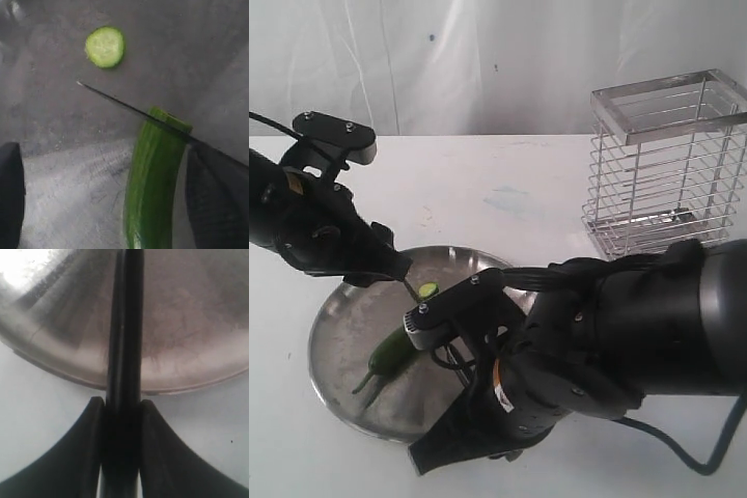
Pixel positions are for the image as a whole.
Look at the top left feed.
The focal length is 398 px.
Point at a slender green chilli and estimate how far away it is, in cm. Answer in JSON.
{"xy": [152, 206], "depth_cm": 19.6}
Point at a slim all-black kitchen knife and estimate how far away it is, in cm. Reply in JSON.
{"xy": [118, 101], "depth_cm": 23.2}
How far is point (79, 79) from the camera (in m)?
0.235
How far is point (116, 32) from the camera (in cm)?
23.6
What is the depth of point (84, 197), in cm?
21.8
